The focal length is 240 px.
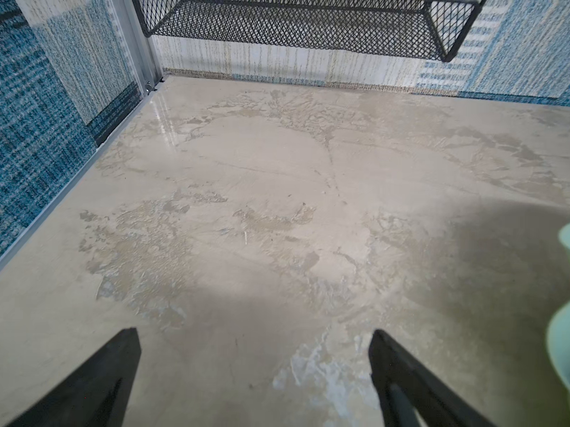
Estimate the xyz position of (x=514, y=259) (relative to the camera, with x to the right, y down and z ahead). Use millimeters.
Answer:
(175, 33, 213)

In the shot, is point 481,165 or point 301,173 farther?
point 481,165

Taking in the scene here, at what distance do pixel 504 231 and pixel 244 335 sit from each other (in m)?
0.231

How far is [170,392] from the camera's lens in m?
0.136

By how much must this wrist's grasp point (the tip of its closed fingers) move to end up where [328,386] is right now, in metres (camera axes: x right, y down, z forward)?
(0.038, 0.048, 0.055)

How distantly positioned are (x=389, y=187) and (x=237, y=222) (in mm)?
154

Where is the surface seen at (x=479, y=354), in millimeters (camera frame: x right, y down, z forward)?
(117, 81, 168)

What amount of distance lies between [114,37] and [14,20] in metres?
0.148

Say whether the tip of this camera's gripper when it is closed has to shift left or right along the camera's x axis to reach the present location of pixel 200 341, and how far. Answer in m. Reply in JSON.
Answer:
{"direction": "left", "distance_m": 0.043}

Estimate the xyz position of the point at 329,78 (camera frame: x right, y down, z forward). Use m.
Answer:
(0.068, -0.201, 0.387)

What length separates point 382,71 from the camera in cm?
39.0

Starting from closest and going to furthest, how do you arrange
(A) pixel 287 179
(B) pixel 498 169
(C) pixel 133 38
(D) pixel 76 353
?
(D) pixel 76 353
(A) pixel 287 179
(B) pixel 498 169
(C) pixel 133 38

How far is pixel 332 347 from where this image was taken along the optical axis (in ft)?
0.532

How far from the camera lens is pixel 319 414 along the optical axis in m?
0.142

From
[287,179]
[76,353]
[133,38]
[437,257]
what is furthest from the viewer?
[133,38]

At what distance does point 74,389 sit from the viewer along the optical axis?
5.8 centimetres

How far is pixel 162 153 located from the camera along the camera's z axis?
0.257 m

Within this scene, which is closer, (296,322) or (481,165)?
(296,322)

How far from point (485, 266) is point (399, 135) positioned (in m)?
0.163

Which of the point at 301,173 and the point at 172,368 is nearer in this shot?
the point at 172,368

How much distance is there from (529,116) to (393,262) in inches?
12.21

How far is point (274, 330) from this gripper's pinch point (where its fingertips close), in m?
0.074

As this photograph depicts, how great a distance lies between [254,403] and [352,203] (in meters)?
0.169

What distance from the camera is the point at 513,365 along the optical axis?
0.166 meters

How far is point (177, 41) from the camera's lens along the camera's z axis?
364mm

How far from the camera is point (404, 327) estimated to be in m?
0.174

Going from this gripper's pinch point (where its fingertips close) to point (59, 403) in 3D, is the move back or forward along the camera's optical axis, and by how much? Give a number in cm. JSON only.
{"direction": "back", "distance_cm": 4.0}
